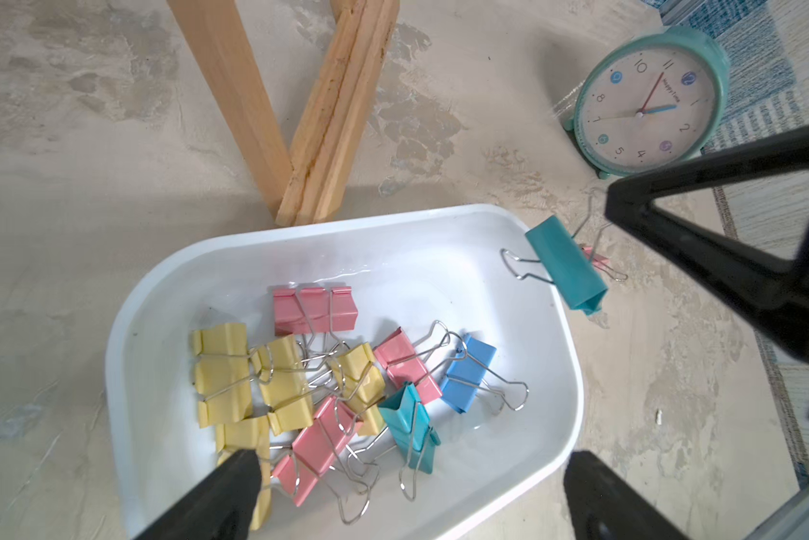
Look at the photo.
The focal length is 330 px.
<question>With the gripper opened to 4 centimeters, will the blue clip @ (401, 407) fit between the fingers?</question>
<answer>yep</answer>
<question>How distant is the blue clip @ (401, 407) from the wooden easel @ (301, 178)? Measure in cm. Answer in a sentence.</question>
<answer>The actual distance between the wooden easel @ (301, 178) and the blue clip @ (401, 407) is close to 14.1 centimeters.</answer>
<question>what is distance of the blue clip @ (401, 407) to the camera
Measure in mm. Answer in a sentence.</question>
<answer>The camera is separated from the blue clip @ (401, 407) by 202 millimeters.</answer>
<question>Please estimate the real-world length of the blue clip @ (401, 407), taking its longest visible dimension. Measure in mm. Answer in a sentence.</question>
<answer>Measured end to end, the blue clip @ (401, 407) is approximately 53 millimeters.</answer>
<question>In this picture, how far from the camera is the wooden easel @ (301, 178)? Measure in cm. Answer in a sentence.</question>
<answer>The wooden easel @ (301, 178) appears at a camera distance of 18.5 centimeters.</answer>
